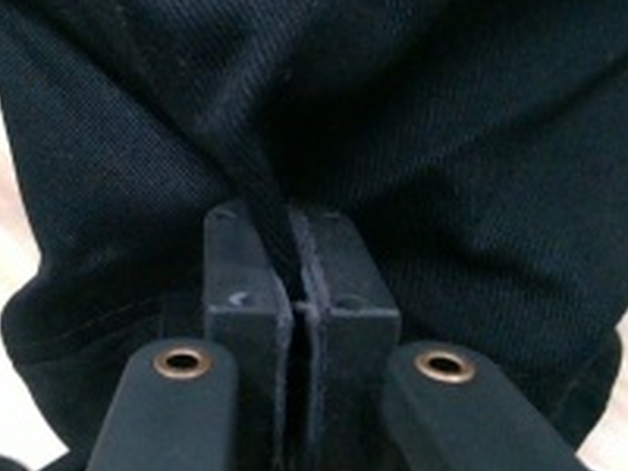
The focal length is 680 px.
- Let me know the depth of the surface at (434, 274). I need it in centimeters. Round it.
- ~10 centimeters
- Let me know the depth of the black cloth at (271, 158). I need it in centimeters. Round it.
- ~9 centimeters
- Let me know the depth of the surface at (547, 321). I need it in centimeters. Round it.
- ~10 centimeters
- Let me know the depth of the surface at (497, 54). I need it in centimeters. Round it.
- ~9 centimeters
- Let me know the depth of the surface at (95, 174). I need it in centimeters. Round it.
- ~9 centimeters
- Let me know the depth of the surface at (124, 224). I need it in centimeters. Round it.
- ~10 centimeters
